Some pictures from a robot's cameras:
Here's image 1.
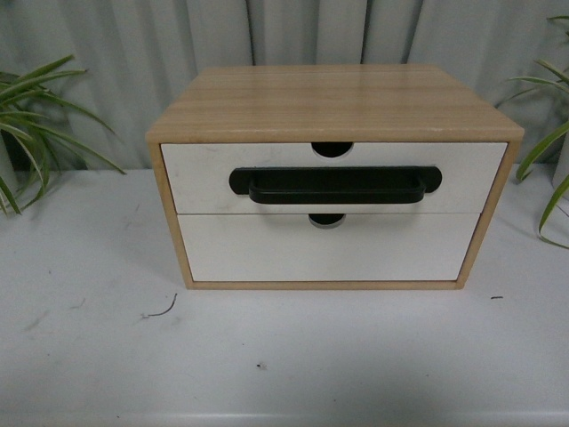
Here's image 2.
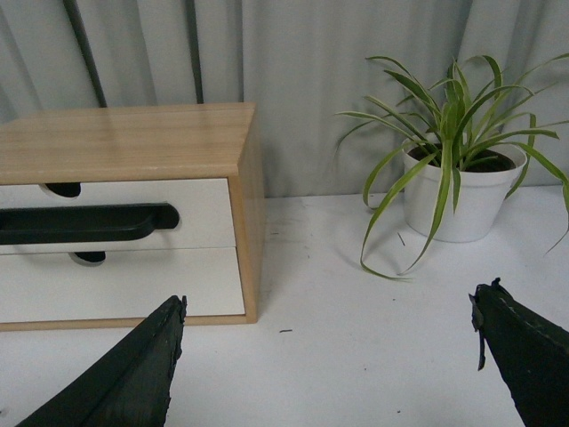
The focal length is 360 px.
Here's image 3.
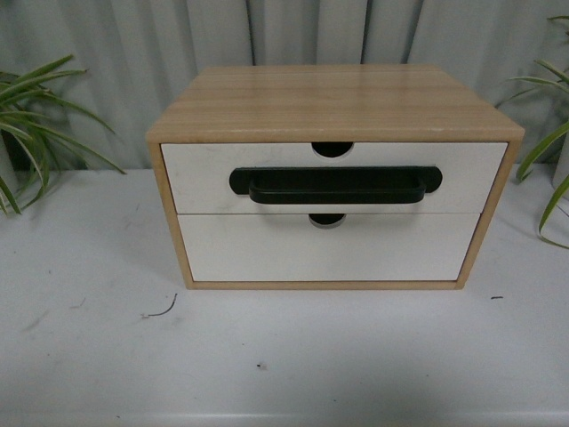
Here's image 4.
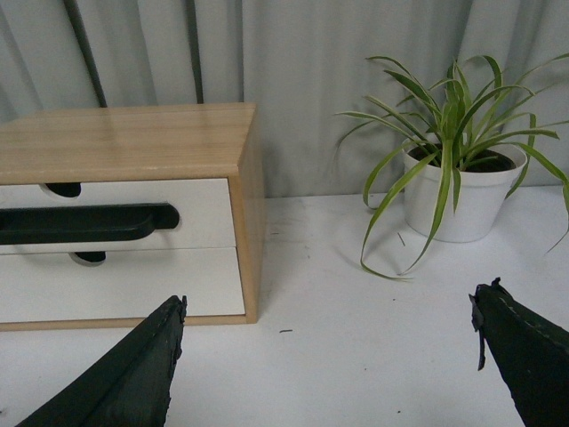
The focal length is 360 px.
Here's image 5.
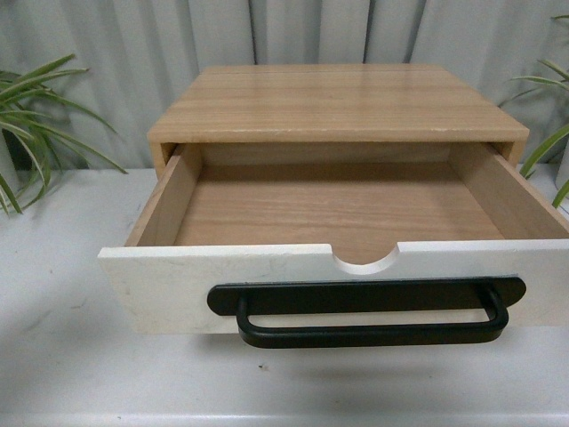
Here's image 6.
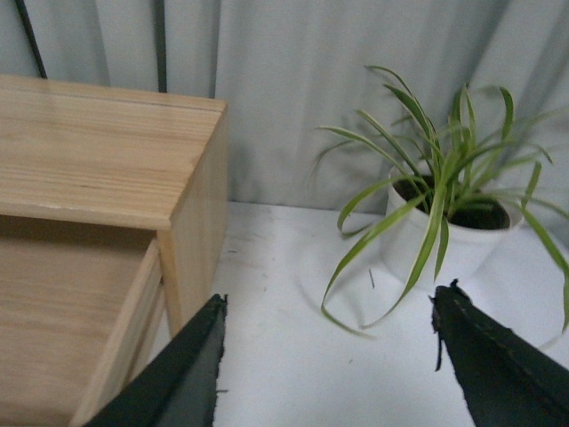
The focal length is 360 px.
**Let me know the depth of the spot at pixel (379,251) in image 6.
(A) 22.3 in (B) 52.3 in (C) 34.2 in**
(A) 22.3 in

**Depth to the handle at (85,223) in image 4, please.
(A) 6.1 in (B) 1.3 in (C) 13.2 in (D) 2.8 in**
(C) 13.2 in

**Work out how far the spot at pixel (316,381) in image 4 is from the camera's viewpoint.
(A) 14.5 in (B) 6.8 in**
(A) 14.5 in

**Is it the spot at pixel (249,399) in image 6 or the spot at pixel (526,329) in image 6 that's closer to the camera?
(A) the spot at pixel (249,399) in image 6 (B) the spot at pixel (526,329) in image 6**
(A) the spot at pixel (249,399) in image 6

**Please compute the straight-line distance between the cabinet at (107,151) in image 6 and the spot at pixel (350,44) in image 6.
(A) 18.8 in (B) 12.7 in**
(B) 12.7 in

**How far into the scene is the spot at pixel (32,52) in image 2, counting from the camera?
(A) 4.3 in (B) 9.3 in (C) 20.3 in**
(C) 20.3 in

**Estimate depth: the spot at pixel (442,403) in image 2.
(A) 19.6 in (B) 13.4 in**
(B) 13.4 in

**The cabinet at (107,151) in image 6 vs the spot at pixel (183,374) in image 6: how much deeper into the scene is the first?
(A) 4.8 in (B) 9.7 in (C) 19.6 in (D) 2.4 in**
(B) 9.7 in

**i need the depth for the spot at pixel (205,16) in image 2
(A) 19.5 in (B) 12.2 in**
(A) 19.5 in

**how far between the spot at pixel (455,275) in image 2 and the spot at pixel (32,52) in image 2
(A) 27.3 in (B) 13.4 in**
(A) 27.3 in

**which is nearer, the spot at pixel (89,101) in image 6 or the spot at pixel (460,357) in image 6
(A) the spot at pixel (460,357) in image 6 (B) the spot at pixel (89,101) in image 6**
(A) the spot at pixel (460,357) in image 6

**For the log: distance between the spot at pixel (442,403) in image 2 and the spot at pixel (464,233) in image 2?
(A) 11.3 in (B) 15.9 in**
(A) 11.3 in

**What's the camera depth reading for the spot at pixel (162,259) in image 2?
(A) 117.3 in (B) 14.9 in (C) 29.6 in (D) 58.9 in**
(B) 14.9 in

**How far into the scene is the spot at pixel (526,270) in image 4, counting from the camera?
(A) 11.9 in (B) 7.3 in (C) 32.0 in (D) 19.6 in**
(D) 19.6 in

